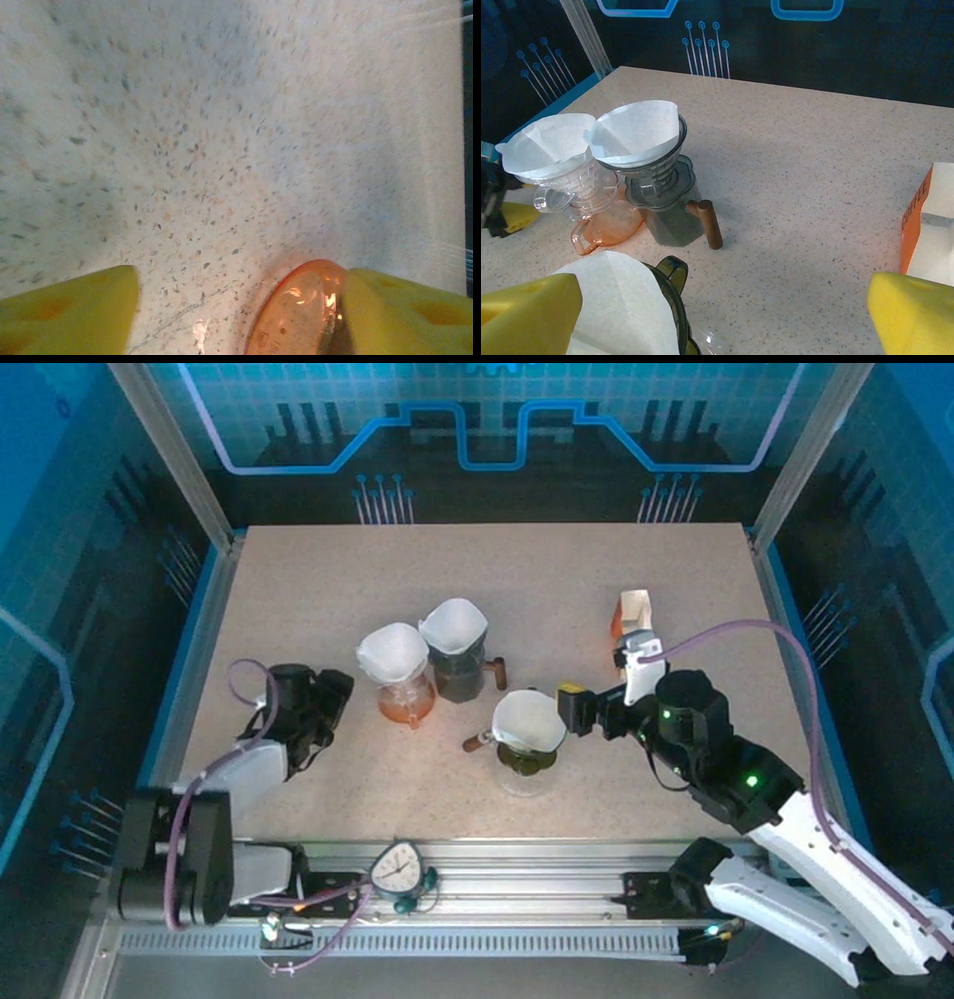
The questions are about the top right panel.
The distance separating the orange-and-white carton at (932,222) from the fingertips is 41 cm.
